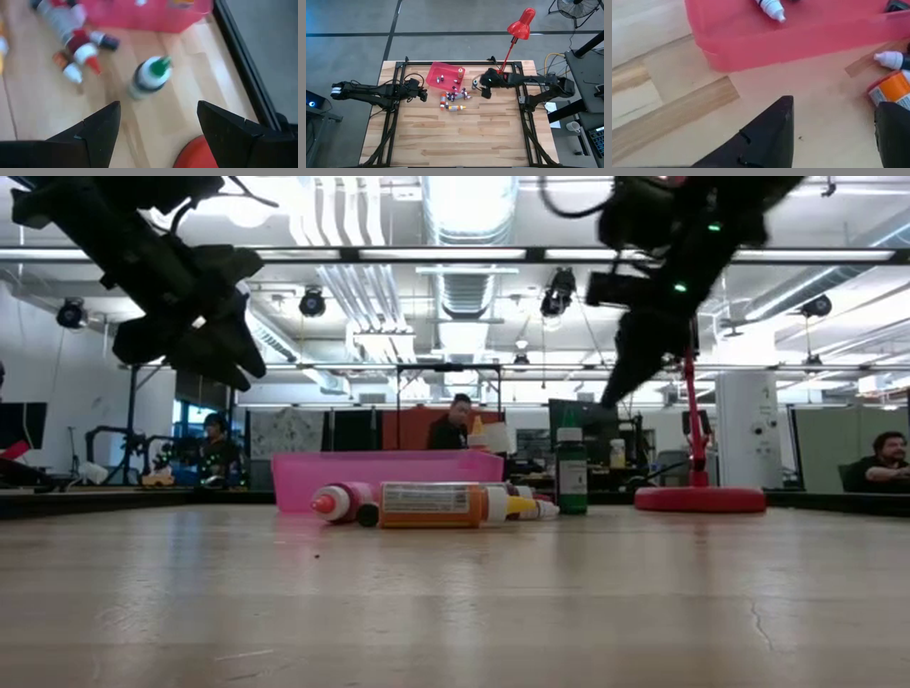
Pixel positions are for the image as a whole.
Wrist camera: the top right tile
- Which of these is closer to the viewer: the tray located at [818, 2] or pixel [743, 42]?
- pixel [743, 42]
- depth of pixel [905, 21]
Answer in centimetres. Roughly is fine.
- 24 centimetres
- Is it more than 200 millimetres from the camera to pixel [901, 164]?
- nope
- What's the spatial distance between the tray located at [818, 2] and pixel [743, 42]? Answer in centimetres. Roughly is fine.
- 12 centimetres
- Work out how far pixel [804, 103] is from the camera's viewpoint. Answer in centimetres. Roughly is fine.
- 25 centimetres
